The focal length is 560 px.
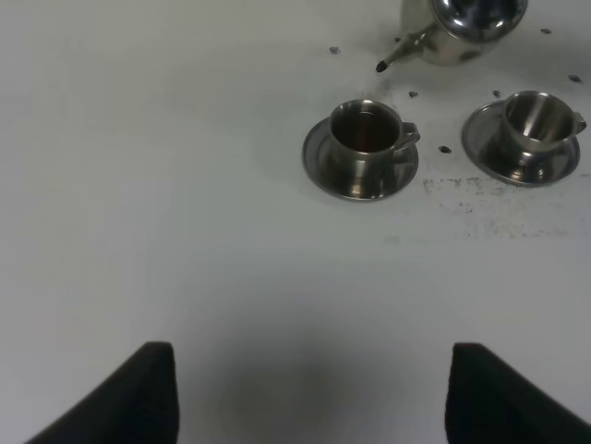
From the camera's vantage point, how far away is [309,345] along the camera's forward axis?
36.1 centimetres

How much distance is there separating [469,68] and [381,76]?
3.24 inches

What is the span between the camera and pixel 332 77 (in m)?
0.504

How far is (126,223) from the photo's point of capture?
409 mm

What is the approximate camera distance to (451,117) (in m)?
0.480

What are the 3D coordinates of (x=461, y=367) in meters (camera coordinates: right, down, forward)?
(0.031, 0.027, 0.109)

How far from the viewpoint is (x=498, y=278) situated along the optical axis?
0.394 meters

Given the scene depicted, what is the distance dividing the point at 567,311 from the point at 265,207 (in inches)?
8.73

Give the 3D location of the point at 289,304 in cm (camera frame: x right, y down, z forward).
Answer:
(-0.7, 5.3, 37.7)

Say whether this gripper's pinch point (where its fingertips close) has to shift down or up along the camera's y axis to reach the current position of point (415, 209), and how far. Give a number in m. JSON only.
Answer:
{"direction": "up", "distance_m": 0.042}

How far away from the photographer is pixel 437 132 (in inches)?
18.54

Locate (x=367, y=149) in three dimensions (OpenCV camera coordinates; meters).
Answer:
(0.052, -0.059, 0.436)

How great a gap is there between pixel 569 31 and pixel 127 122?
1.396 ft

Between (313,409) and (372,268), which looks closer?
(313,409)

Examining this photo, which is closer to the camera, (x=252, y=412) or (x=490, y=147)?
(x=252, y=412)

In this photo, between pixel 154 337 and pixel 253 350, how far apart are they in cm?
6.4

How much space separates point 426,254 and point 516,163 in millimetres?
111

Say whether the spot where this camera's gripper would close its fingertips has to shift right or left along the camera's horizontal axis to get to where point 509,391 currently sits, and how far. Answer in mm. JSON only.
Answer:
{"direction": "right", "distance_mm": 32}

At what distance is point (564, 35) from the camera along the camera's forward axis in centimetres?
54.7

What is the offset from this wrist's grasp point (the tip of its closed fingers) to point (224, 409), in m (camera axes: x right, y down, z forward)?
(-0.049, 0.079, 0.213)

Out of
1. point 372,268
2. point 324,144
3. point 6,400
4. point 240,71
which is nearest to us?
point 6,400

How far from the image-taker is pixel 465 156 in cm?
45.7

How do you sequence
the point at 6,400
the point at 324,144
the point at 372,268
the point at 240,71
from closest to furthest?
the point at 6,400 → the point at 372,268 → the point at 324,144 → the point at 240,71

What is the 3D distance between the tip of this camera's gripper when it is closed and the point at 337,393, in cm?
23.3

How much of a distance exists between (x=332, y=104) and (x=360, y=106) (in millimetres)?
58

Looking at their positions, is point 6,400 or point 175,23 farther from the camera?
point 175,23

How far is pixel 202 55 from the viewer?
515 mm
